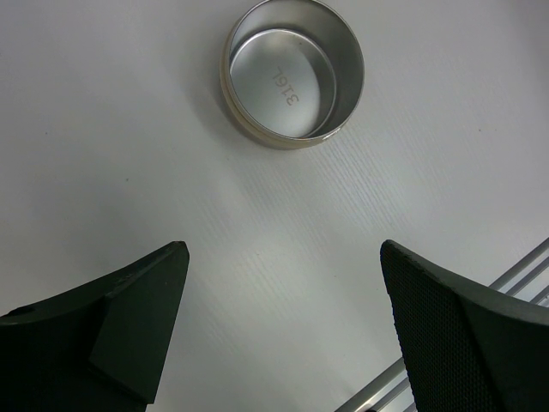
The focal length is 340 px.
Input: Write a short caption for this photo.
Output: Empty round metal container on a pale surface
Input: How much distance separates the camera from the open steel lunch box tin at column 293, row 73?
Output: The depth is 30.2 cm.
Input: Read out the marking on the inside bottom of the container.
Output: The inside bottom is marked "316L".
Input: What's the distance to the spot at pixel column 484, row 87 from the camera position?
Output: I'd say 35.4 cm.
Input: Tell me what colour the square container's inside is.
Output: Silver, but the container is round, not square.
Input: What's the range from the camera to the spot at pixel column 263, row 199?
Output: Depth: 30.7 cm.
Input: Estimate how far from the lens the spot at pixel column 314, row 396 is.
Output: Somewhere near 33.0 cm.
